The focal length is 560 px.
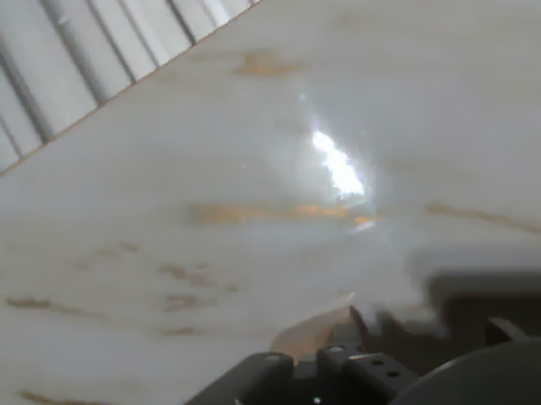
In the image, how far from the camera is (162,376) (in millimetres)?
370

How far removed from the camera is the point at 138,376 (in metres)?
0.373

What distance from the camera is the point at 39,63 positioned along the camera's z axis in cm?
39.6

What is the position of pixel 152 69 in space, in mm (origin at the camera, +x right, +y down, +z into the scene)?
(-77, -87, 382)

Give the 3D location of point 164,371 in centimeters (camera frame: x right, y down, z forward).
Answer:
(-6.7, 10.8, 37.0)

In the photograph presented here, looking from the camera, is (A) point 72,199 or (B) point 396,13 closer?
(B) point 396,13

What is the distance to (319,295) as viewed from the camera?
354 mm

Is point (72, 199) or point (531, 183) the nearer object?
point (531, 183)

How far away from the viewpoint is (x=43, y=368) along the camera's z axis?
384mm

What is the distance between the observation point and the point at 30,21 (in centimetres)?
39.8

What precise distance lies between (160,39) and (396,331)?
0.795 feet

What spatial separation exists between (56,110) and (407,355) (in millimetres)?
278

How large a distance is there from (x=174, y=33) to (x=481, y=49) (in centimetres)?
19.7

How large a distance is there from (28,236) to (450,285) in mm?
274

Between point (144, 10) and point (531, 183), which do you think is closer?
point (531, 183)

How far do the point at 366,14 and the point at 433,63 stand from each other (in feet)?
0.174

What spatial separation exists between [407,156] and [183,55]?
0.522 ft

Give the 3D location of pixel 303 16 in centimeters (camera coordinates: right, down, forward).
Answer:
(2.1, -11.9, 36.2)

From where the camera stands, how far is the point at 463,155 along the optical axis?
0.340 metres

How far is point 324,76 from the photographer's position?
0.358 m

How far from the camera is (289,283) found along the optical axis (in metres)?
0.358
